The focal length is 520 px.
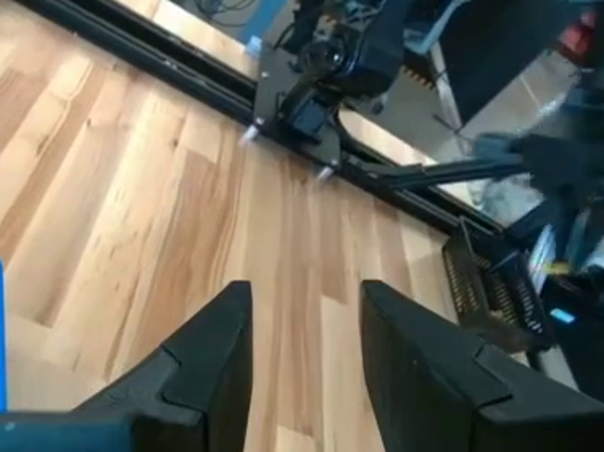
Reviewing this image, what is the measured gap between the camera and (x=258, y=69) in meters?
0.717

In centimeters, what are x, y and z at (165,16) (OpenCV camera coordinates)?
(-17.9, -27.3, 66.2)

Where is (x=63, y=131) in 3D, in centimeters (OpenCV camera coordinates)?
(-21.2, -8.4, 44.5)

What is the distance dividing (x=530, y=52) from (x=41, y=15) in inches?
141.50

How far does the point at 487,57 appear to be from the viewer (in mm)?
3686

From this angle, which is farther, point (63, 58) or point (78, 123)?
point (63, 58)

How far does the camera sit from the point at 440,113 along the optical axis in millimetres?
3685

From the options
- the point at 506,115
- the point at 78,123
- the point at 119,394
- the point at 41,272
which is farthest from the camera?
the point at 506,115

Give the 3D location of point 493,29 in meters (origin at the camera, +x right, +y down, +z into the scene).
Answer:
(1.318, -1.362, 3.678)

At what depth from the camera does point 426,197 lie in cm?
73.9

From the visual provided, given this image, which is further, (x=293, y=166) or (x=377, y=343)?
(x=293, y=166)

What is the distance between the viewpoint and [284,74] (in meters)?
0.693

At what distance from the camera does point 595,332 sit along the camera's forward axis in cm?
89.8

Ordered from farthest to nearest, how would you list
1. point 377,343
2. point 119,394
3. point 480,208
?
point 480,208 → point 377,343 → point 119,394

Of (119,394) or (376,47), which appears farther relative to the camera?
(376,47)

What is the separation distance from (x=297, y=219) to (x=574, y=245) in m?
0.263

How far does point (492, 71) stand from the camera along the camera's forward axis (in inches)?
143.69

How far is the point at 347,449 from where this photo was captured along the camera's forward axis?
0.425 m

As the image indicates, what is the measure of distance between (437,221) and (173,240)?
41.0cm

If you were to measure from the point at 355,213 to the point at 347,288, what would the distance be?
0.129m

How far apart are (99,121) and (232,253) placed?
0.585ft

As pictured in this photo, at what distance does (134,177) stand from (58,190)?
2.93 inches

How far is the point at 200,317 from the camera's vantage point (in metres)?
0.086
